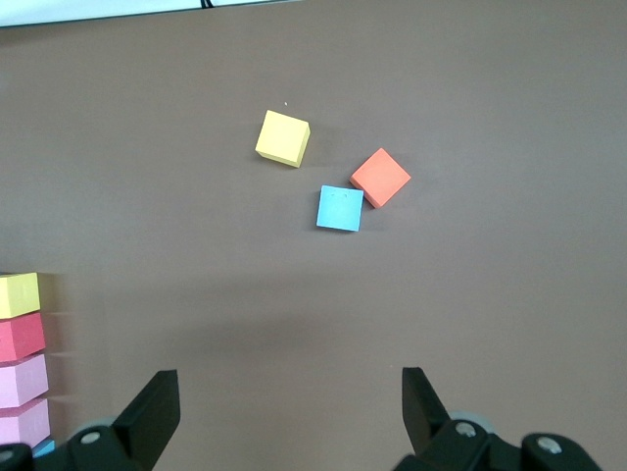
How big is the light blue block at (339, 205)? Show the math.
Real span ~ 5.9 cm
Edges: (337, 229), (342, 188)
Span in pixels = sqrt((342 - 337)**2 + (229 - 188)**2) = 41 px
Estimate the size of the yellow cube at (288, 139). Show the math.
Real span ~ 6.8 cm
Edges: (260, 131), (305, 145)
Span in pixels = sqrt((305 - 260)**2 + (145 - 131)**2) = 47 px
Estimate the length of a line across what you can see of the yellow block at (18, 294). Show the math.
Real span ~ 6.3 cm
Edges: (17, 275), (20, 315)
Span in pixels = sqrt((20 - 17)**2 + (315 - 275)**2) = 40 px
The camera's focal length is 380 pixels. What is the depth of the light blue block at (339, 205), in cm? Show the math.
Distance from the camera = focal length * real span / span in pixels = 380 * 5.9 / 41 = 54.7 cm
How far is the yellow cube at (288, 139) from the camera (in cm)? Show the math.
Distance from the camera = focal length * real span / span in pixels = 380 * 6.8 / 47 = 55.0 cm
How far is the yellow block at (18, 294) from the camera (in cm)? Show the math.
Distance from the camera = focal length * real span / span in pixels = 380 * 6.3 / 40 = 59.9 cm
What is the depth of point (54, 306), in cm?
62.9
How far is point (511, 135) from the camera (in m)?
0.590
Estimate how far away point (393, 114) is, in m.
0.597
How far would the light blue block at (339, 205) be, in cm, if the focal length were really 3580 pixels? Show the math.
Distance from the camera = focal length * real span / span in pixels = 3580 * 5.9 / 41 = 515.2 cm
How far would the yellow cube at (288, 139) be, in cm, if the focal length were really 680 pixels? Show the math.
Distance from the camera = focal length * real span / span in pixels = 680 * 6.8 / 47 = 98.4 cm
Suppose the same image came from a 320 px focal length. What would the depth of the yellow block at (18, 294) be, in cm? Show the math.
Distance from the camera = focal length * real span / span in pixels = 320 * 6.3 / 40 = 50.4 cm
